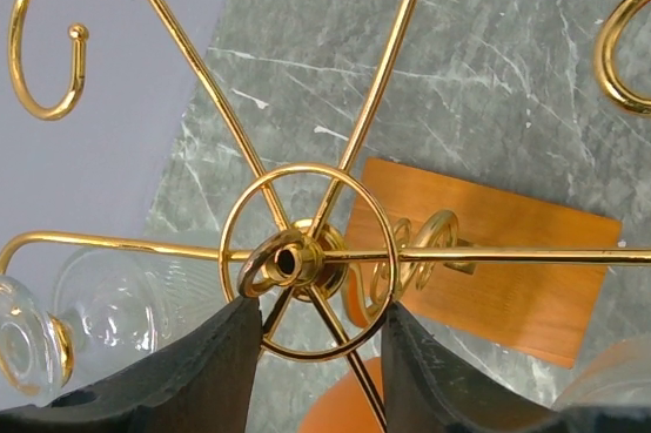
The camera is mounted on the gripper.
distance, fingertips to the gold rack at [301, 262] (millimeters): 20
